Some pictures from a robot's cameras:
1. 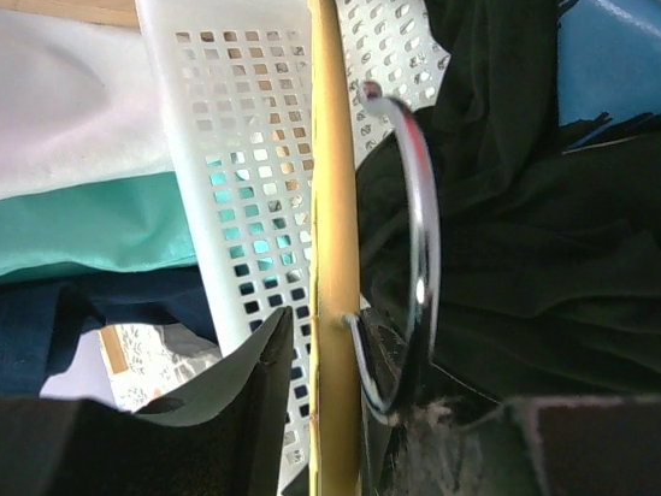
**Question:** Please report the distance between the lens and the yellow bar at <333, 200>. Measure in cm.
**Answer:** About 13.1cm.

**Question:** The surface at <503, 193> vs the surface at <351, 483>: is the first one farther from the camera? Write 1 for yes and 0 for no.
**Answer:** 1

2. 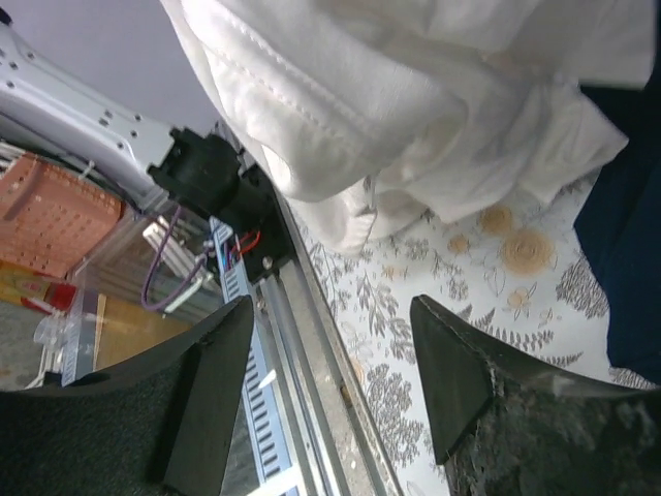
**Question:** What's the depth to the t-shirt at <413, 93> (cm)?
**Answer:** About 10.4cm.

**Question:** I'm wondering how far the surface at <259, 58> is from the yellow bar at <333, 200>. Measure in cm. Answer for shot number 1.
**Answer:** About 18.9cm.

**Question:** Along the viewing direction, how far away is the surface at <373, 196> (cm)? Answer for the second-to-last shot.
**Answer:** About 21.5cm.

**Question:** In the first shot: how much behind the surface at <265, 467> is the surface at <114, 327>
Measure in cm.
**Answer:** About 68.7cm.

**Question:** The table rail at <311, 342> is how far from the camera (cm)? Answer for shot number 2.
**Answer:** About 41.2cm.

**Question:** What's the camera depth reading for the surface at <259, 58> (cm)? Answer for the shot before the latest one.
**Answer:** About 28.4cm.

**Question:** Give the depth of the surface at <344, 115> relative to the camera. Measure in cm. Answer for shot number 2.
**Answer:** About 9.9cm.

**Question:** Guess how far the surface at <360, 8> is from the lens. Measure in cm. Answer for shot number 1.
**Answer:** About 27.1cm.

